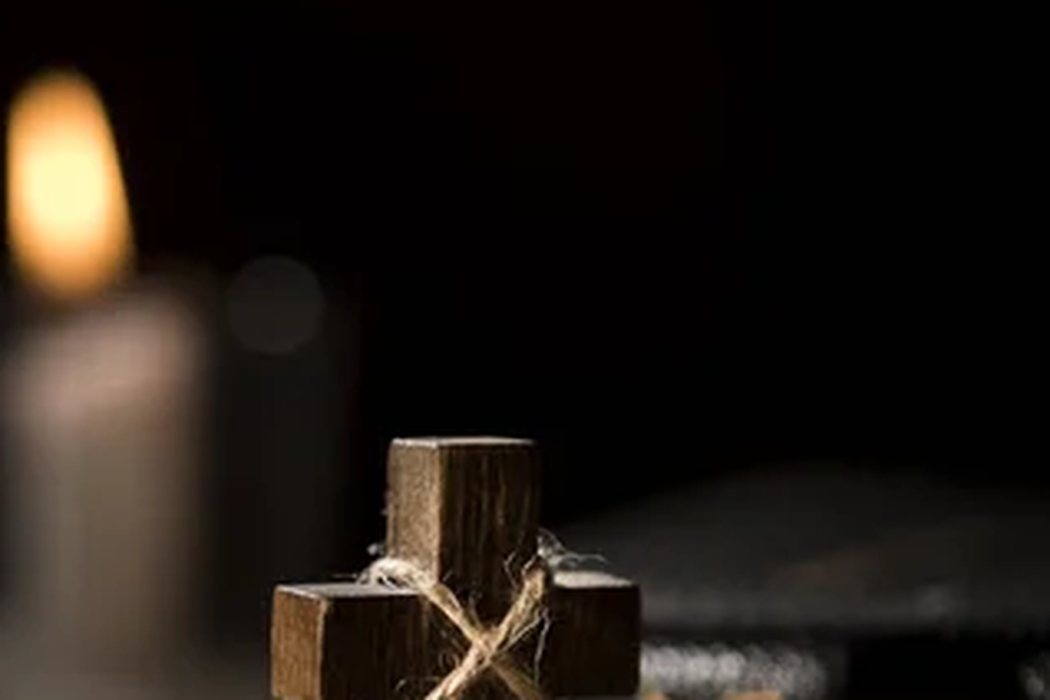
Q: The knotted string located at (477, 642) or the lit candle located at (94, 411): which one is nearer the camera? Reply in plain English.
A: Depth-wise, of the knotted string located at (477, 642) and the lit candle located at (94, 411), the nearer is the knotted string.
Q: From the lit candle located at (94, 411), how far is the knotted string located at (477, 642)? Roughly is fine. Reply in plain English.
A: The Euclidean distance from the lit candle located at (94, 411) to the knotted string located at (477, 642) measures 17 centimeters.
